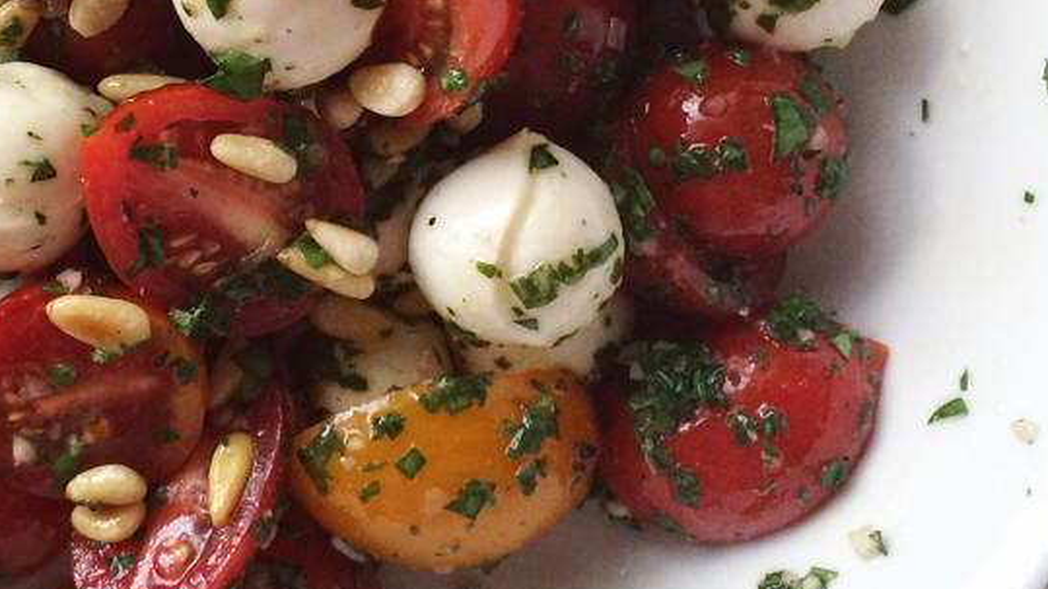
Operator: what depth is the orange cherry tomato at x=450, y=467 at
(in centimetres) A rough figure will do. Tell me briefly.
Robot: The camera is 25 centimeters from the orange cherry tomato at x=450, y=467.
Operator: how far is it the pine nut at x=100, y=321 to the orange cherry tomato at x=450, y=467
(in centimetres) A rough figure will do. Tell me briefly.
Robot: roughly 4 centimeters
Operator: How far away from the viewer does the pine nut at x=100, y=321 sit (centimetres)? A rough figure will do. Tell me briefly.
Robot: 24 centimeters.
Operator: I want to know how far the spot at pixel x=399, y=6 is from the camera. (in centimetres) A rough figure will do. Tell me briefly.
Robot: Maybe 25 centimeters.
Operator: What depth does the camera see the spot at pixel x=802, y=273 at (centimetres)? A rough figure will do. Tell me briefly.
Robot: Close to 27 centimeters.
